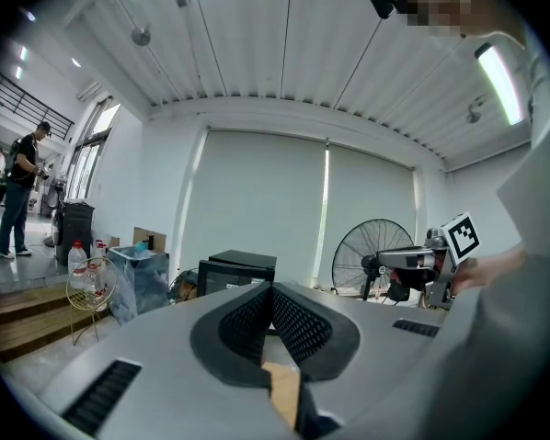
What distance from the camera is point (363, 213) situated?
5.657ft

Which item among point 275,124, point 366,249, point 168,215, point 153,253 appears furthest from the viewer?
point 275,124

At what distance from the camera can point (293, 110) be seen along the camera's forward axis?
57.14 inches

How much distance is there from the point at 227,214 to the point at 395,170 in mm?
2666

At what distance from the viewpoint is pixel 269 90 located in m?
1.34

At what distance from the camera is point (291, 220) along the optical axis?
1685 mm

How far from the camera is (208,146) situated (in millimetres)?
1701

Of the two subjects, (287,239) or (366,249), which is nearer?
(366,249)

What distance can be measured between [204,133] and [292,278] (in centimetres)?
232.2

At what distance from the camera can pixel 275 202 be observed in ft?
5.53

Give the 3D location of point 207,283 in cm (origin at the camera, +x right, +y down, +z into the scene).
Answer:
(-34.4, 32.7, 63.8)

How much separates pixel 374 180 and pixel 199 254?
2.64 meters

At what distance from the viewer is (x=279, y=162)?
1711 mm

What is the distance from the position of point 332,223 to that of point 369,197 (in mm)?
708

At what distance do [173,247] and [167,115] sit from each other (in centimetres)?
193.9

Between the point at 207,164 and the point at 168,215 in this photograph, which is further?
the point at 207,164

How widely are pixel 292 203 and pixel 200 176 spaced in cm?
125.9

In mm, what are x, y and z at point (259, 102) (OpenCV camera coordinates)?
(-194, -1511, 1445)

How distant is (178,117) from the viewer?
1.50m

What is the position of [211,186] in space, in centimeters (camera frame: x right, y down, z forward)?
(-80.8, -43.4, 166.1)

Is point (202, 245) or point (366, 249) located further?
point (202, 245)

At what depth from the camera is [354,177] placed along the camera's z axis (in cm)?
174.3

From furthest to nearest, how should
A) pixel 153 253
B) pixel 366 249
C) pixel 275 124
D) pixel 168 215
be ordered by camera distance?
pixel 275 124, pixel 168 215, pixel 153 253, pixel 366 249
